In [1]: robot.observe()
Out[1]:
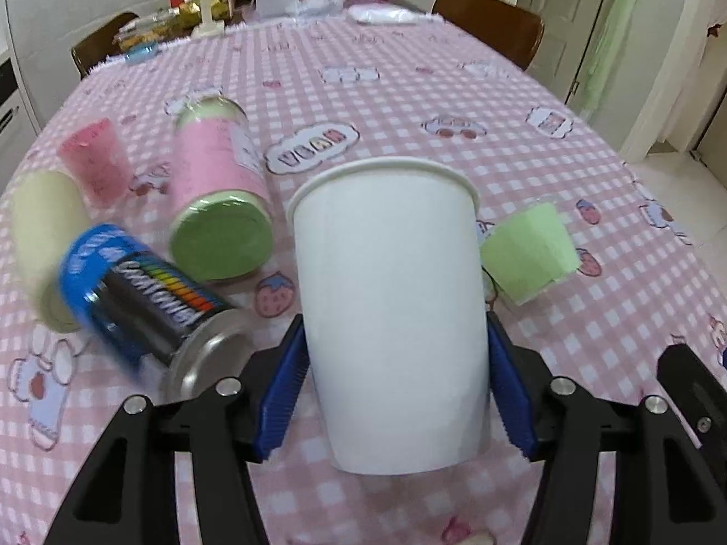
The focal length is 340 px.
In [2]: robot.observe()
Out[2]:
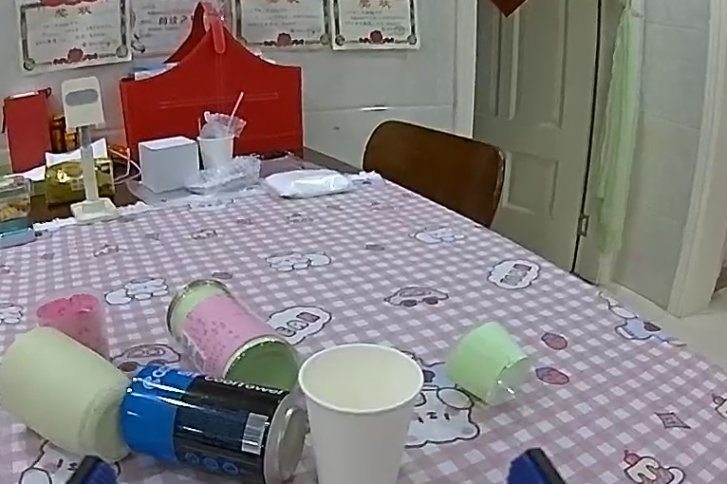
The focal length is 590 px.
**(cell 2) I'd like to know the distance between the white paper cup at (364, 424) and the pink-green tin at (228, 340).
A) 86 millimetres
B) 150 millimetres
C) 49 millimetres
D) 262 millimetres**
B

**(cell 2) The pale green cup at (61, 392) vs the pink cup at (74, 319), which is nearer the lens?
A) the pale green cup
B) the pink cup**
A

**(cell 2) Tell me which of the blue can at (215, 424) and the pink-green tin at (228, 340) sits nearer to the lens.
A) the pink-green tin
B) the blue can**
B

